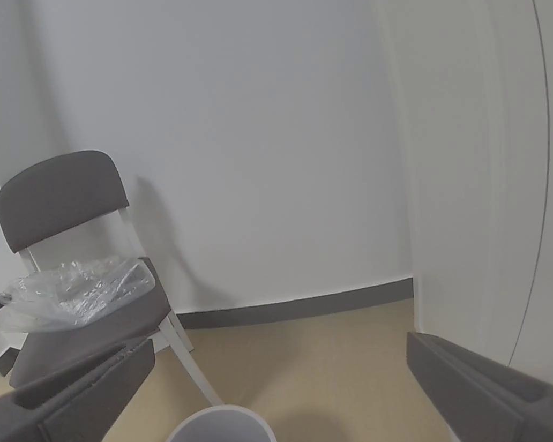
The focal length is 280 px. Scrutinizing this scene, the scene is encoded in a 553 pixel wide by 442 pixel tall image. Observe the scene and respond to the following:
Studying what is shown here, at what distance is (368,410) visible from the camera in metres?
0.62

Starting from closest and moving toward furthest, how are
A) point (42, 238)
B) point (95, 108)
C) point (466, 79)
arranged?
point (466, 79)
point (42, 238)
point (95, 108)

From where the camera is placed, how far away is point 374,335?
0.84 metres

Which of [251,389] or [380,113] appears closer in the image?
[380,113]

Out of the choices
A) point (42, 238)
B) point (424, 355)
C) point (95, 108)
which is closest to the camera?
point (424, 355)

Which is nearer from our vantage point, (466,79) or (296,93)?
(466,79)

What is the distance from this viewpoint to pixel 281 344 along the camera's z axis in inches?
36.12

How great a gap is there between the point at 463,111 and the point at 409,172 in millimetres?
250

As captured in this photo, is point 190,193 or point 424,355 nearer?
point 424,355

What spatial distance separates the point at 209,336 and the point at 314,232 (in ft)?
1.94

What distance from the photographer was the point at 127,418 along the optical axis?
2.404ft

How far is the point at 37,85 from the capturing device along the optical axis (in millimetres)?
729

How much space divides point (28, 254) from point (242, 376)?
756 millimetres

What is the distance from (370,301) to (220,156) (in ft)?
2.31

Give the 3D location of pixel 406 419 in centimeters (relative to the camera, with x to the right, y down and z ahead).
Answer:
(31.8, 49.1, 56.5)

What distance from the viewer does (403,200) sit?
2.547 feet

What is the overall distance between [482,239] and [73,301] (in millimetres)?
742

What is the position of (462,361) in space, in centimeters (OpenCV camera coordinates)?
(5.2, 4.0, 6.5)

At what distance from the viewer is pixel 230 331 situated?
103.6 centimetres

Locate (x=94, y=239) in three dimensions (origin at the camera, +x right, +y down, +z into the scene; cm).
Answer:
(-69.9, 8.0, 95.1)

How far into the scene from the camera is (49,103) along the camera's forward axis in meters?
0.76

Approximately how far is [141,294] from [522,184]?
661mm

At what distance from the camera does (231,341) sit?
0.98 meters
